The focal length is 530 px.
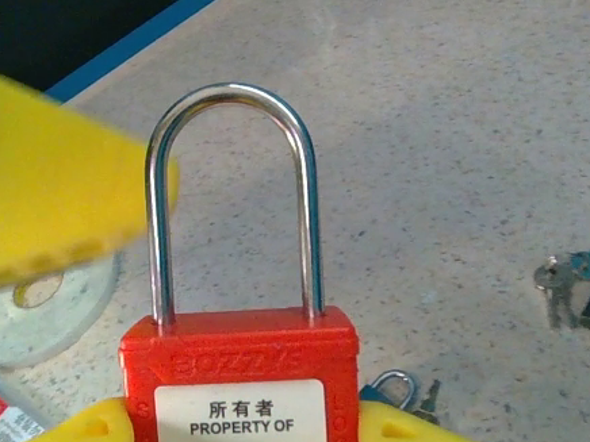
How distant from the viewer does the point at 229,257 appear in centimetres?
36.4

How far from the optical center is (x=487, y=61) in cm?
44.3

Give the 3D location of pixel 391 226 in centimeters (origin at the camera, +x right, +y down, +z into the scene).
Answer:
(6.2, 0.4, 35.1)

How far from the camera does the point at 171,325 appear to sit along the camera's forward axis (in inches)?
3.45

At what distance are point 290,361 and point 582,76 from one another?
0.41 m

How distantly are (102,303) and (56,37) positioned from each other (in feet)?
1.33

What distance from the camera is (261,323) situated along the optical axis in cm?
8.7

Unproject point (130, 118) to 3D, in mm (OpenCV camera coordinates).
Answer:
(-163, -102, 516)

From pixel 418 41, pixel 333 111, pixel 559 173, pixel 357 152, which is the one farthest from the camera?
pixel 418 41

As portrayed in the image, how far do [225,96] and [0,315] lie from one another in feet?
1.14

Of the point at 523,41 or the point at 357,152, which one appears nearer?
the point at 357,152

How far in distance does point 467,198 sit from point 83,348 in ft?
0.89

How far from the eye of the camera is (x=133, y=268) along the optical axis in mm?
377

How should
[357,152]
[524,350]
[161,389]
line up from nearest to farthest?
[161,389]
[524,350]
[357,152]

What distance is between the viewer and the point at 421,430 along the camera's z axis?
78 millimetres

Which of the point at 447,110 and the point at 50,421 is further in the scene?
the point at 447,110

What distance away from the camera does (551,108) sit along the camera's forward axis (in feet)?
1.28

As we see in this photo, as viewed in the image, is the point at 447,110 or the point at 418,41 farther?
the point at 418,41

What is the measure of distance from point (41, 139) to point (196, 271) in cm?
23.8

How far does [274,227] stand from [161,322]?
11.26 inches

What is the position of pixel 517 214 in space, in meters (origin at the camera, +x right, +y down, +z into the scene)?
(0.135, -0.004, 0.336)

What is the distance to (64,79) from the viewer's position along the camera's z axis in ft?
2.09

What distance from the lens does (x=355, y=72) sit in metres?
0.48
